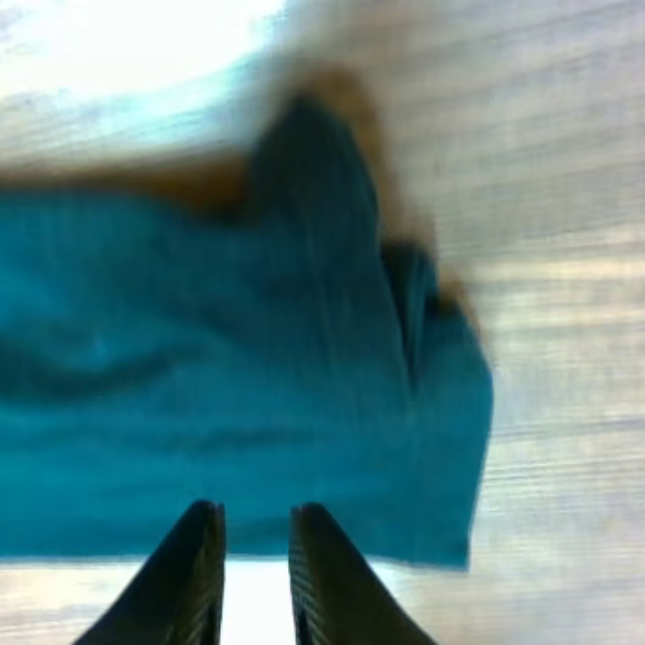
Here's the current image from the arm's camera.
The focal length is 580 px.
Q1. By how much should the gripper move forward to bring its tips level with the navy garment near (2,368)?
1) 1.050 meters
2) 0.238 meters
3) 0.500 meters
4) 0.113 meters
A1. 4) 0.113 meters

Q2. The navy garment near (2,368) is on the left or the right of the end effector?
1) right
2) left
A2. 2) left

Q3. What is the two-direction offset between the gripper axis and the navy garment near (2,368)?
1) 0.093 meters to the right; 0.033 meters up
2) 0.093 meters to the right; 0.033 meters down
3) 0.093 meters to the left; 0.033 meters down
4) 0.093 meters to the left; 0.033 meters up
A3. 3) 0.093 meters to the left; 0.033 meters down

